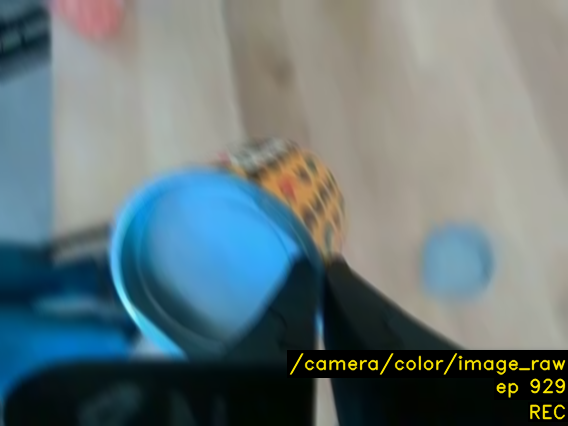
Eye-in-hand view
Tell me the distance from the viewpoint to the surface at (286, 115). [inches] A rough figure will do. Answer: 19 inches.
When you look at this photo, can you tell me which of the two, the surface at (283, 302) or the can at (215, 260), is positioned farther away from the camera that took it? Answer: The can at (215, 260).
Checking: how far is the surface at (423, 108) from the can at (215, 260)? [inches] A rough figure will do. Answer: 15 inches.
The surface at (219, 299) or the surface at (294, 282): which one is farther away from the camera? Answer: The surface at (219, 299).
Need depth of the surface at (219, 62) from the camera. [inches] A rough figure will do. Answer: 13 inches.
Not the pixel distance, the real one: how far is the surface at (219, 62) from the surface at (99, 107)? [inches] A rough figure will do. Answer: 5 inches.
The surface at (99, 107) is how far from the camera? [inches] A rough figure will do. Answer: 15 inches.
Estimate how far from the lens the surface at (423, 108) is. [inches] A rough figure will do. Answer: 17 inches.
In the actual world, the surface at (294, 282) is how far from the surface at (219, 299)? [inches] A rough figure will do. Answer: 2 inches.
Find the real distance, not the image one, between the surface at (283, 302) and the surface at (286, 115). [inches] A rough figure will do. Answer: 17 inches.
